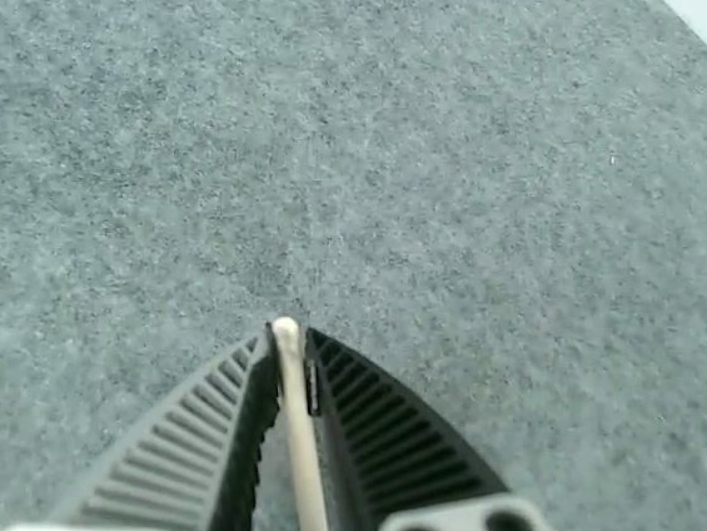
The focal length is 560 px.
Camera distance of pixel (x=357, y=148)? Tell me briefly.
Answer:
I'd estimate 24 centimetres.
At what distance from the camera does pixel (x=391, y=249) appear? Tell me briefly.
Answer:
Looks like 23 centimetres.
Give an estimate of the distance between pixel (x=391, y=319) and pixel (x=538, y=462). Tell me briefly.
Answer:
roughly 8 centimetres
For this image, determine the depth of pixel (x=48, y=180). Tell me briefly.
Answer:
Somewhere near 19 centimetres.
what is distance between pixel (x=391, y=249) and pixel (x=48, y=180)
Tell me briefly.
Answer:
Just about 13 centimetres.
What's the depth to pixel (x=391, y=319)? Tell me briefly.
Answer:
Roughly 21 centimetres.
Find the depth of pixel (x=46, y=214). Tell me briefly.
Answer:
About 19 centimetres from the camera.
